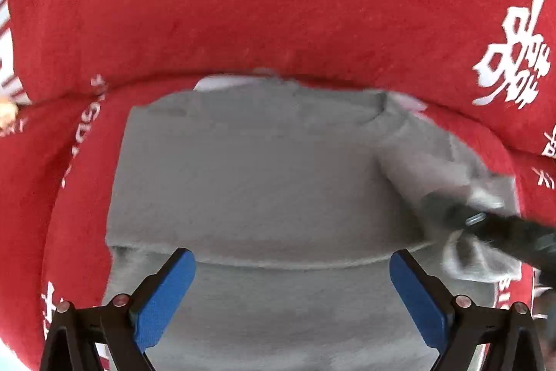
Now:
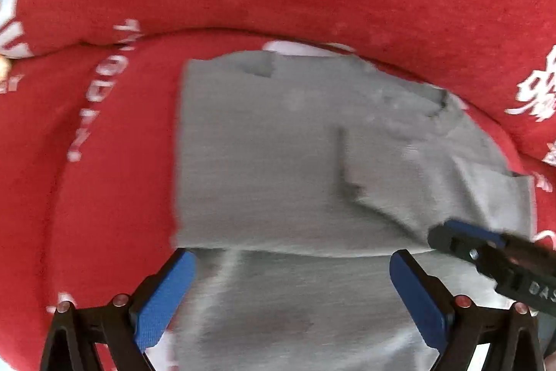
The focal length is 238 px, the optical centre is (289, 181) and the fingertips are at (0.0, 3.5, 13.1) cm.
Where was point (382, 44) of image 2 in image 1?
[303, 60]
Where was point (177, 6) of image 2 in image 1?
[128, 61]
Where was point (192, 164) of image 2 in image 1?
[134, 195]
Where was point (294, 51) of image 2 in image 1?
[221, 84]
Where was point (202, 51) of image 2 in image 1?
[144, 98]
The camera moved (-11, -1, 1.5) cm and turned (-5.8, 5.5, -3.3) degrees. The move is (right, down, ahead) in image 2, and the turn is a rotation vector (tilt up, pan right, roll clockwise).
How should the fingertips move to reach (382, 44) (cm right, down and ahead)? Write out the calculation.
Same point in image 1: (303, 60)
Lens distortion: too large to triangulate
Estimated depth ≈ 21.3 cm
Right of the camera ≈ 10.1 cm
Down from the camera ≈ -14.9 cm
From the fingertips = (right, down, depth) - fingertips = (10.1, -14.9, 21.3) - (0.0, 3.5, 13.1) = (10.1, -18.4, 8.2) cm
Between the fingers? no
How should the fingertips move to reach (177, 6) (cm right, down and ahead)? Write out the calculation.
Same point in image 1: (128, 61)
Lens distortion: too large to triangulate
Estimated depth ≈ 16.9 cm
Right of the camera ≈ -11.2 cm
Down from the camera ≈ -17.5 cm
From the fingertips = (right, down, depth) - fingertips = (-11.2, -17.5, 16.9) - (0.0, 3.5, 13.1) = (-11.2, -21.0, 3.8) cm
Between the fingers? no
